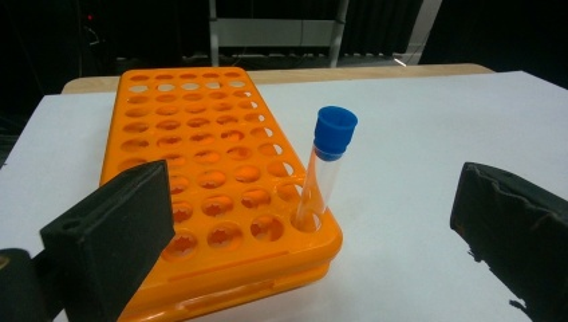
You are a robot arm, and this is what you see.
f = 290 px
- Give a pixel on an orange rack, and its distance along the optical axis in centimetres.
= column 201, row 154, 20 cm
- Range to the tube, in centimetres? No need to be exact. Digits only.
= 13
